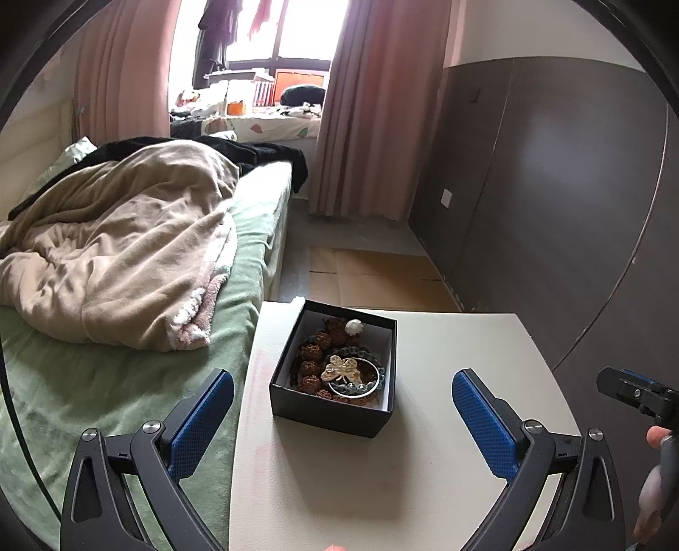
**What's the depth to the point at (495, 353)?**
334 mm

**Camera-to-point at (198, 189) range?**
468 mm

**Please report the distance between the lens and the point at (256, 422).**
220 mm

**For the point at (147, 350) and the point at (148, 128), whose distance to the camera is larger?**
the point at (148, 128)

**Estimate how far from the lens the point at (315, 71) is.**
1646 mm

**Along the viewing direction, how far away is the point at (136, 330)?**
228 mm

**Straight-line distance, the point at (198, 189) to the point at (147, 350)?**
374 mm

